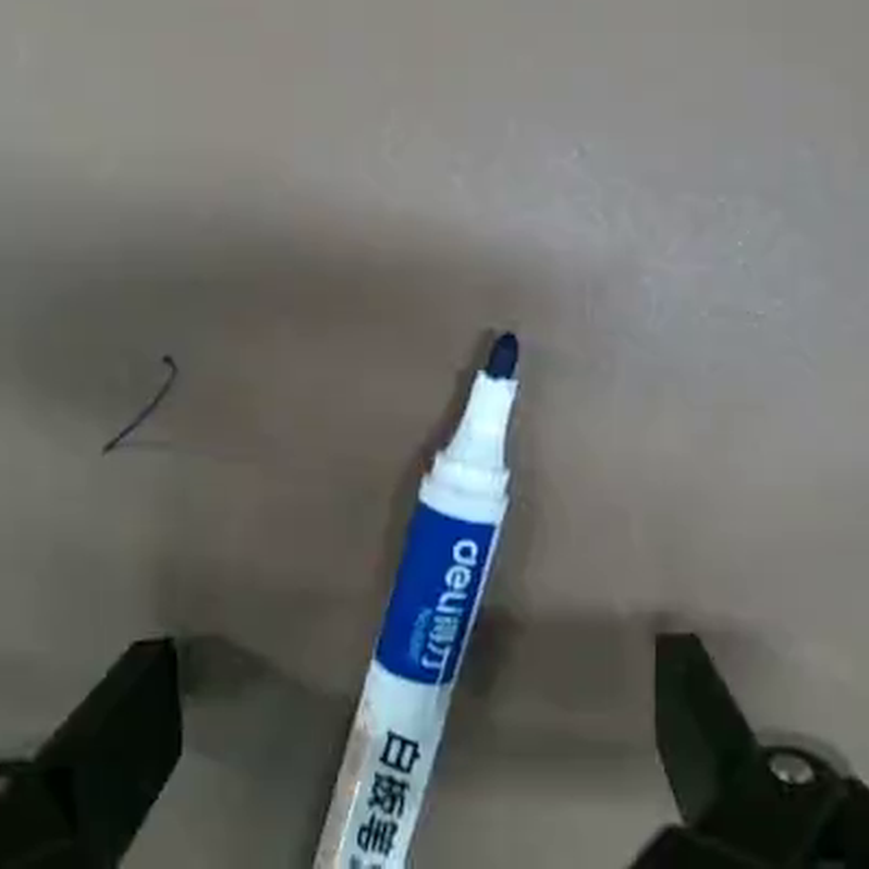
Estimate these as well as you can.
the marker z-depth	14 cm
